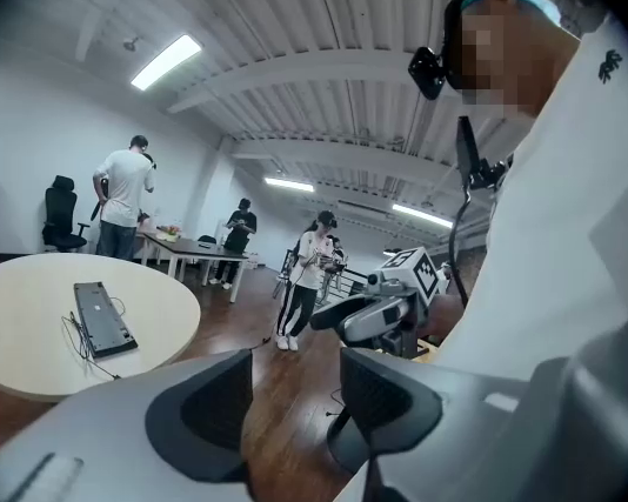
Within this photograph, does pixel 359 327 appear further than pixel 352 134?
No

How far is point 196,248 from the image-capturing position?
5.787 feet

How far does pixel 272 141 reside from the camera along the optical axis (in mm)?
3016

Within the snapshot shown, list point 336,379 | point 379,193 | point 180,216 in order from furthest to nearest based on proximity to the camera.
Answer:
point 379,193
point 180,216
point 336,379

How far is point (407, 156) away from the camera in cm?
232.9

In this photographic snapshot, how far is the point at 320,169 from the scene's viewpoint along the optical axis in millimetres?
3880

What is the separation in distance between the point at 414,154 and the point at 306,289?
2450mm

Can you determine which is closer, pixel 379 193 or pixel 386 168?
pixel 386 168

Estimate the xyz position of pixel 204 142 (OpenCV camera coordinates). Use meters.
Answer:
(-2.097, -2.169, 2.849)

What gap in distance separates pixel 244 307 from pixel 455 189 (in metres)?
3.459

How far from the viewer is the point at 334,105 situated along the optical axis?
1871 mm

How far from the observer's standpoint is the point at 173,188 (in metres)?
2.578

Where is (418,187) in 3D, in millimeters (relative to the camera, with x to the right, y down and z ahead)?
(2006, -1245, 3126)

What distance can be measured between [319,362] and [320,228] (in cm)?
140.2

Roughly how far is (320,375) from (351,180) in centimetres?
382.4

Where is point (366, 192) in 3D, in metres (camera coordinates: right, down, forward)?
(1.321, -1.491, 4.346)

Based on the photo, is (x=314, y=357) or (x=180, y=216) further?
(x=180, y=216)

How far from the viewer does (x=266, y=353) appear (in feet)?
5.019

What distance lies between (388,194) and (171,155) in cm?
446.3

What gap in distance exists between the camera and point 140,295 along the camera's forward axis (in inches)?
19.96

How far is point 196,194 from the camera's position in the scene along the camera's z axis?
10.192 feet

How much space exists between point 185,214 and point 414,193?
4633mm

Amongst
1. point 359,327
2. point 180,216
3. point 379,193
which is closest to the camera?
point 359,327
